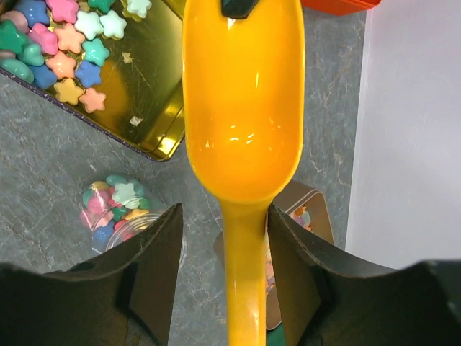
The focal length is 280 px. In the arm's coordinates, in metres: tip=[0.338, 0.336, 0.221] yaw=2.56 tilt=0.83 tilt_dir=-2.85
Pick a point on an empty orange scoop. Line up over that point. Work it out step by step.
Empty orange scoop: at (244, 108)
Spot straight below the gripper: (225, 213)
Error right in the image ≈ 0.016 m
Error up in the image ≈ 0.054 m
Image right, in the arm's axes = (cos(yaw), sin(yaw)) = (cos(2.56), sin(2.56)) = (-0.836, 0.549)
Image up, in the arm's axes = (-sin(yaw), cos(yaw)) = (-0.549, -0.836)
Move = error right × image right + error up × image up = 0.016 × (-0.836, 0.549) + 0.054 × (-0.549, -0.836) = (-0.043, -0.036) m
Goal = tip + move = (0.338, 0.336) + (-0.043, -0.036) = (0.295, 0.300) m
Length of the move = √((-0.043)² + (-0.036)²) = 0.056 m
Already lined up (within 0.02 m)? 0.056 ≥ 0.02, so no
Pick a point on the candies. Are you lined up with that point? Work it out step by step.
Candies: at (63, 42)
Spot straight below the gripper: (225, 213)
Error right in the image ≈ -0.043 m
Error up in the image ≈ 0.106 m
Image right, in the arm's axes = (cos(yaw), sin(yaw)) = (cos(2.56), sin(2.56)) = (-0.836, 0.549)
Image up, in the arm's axes = (-sin(yaw), cos(yaw)) = (-0.549, -0.836)
Move = error right × image right + error up × image up = -0.043 × (-0.836, 0.549) + 0.106 × (-0.549, -0.836) = (-0.022, -0.112) m
Goal = tip + move = (0.338, 0.336) + (-0.022, -0.112) = (0.316, 0.224) m
Length of the move = √((-0.022)² + (-0.112)²) = 0.114 m
Lined up (within 0.02 m)? 0.114 ≥ 0.02, so no
